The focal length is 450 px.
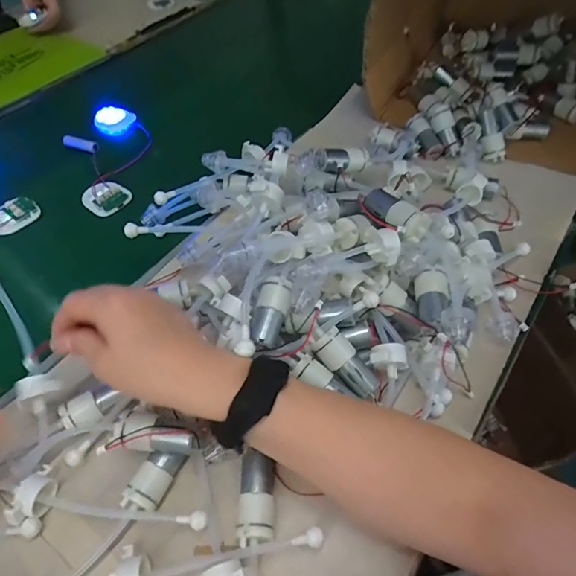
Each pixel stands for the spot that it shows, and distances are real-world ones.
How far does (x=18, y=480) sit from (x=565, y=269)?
111.6cm

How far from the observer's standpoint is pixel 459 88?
61.0 centimetres

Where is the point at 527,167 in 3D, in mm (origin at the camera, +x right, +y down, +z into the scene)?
(292, -147, 547)

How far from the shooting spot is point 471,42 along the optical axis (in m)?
0.64

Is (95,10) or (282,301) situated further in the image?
(95,10)

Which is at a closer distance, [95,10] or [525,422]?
[95,10]

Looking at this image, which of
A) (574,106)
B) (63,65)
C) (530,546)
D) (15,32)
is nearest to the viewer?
(530,546)

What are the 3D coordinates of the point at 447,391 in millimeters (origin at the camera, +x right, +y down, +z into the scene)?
(134, 87, 375)

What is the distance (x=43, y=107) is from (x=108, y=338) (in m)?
0.55

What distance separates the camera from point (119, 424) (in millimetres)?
328

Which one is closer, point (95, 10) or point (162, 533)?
point (162, 533)

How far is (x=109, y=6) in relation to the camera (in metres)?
0.89

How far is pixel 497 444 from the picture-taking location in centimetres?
110.0

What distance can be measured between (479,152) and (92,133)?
522 millimetres

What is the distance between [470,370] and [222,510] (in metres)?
0.24

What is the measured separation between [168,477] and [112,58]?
740 mm

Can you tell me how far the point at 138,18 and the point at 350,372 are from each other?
2.711 feet

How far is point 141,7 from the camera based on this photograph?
0.89m

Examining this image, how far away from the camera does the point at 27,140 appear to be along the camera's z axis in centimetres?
63.1

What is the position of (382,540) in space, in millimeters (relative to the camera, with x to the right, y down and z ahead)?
(66, 175, 309)

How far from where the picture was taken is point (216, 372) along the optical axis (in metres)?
0.28

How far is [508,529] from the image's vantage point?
262 mm

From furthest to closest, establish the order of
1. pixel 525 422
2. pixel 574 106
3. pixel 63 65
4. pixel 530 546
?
pixel 525 422, pixel 63 65, pixel 574 106, pixel 530 546
